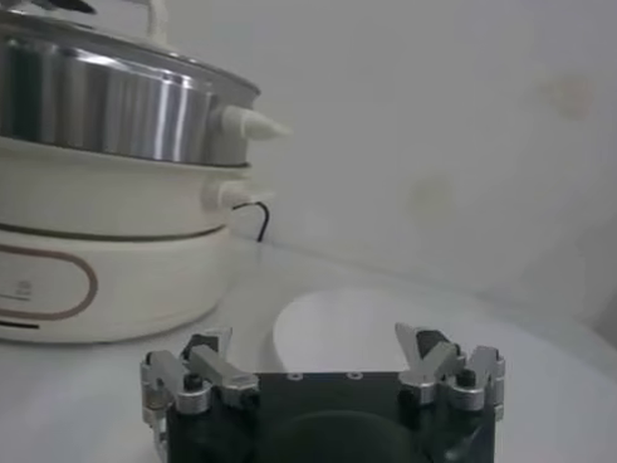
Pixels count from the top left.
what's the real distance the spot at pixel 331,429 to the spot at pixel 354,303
13.4 inches.

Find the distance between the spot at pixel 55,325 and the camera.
11.2 inches.

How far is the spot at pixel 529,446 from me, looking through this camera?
11.9 inches.

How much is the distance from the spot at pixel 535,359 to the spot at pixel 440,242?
9.3 inches.

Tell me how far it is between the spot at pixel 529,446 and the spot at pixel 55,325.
13.8 inches.

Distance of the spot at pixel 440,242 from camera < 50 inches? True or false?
True.

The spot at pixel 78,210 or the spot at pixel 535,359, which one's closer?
The spot at pixel 78,210.

